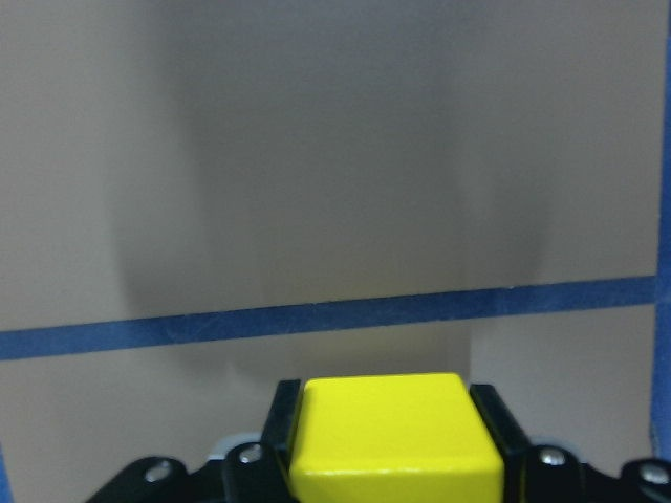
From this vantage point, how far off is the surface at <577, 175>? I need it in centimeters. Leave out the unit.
16.9
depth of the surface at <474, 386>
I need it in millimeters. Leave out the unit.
146
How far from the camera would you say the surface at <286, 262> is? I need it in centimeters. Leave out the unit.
17.1
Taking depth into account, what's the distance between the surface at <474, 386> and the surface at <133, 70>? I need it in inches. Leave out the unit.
5.7
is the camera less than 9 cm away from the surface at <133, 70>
No
